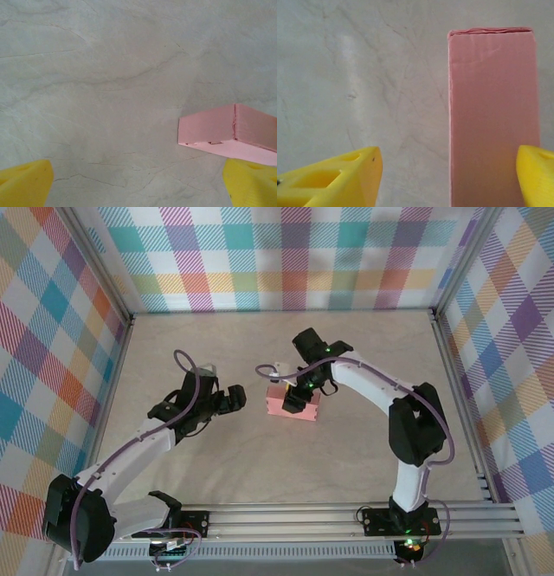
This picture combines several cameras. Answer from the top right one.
To be in line with the box at pixel [494, 109], the fingertips should slide 20 millimeters to the right.
The box at pixel [494, 109] lies ahead of the gripper tips, along the gripper axis, by 12 millimeters.
